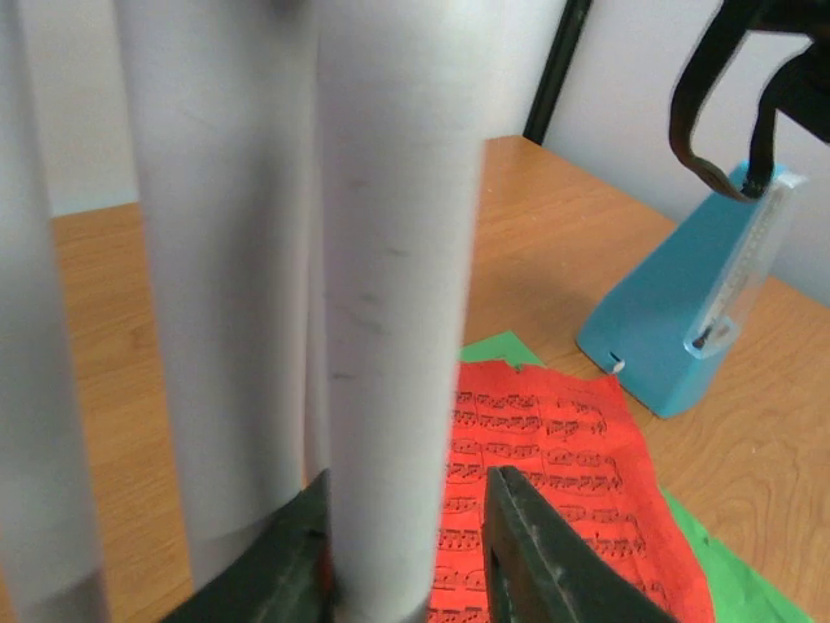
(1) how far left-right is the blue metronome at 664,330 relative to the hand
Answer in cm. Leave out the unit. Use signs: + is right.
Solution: 19.9
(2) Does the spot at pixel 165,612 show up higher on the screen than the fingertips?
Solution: No.
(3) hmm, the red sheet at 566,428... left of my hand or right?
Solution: right
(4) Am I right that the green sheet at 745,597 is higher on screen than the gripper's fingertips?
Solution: No.
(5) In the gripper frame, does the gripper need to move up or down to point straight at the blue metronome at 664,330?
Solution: down
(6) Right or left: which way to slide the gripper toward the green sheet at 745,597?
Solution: right
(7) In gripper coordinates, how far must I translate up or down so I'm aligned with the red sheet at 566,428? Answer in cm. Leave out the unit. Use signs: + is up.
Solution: -17.2
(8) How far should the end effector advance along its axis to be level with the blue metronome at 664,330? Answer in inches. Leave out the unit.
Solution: 11.5
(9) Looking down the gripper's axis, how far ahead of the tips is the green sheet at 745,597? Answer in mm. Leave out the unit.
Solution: 139
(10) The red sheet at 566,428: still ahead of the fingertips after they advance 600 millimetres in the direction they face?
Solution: No.
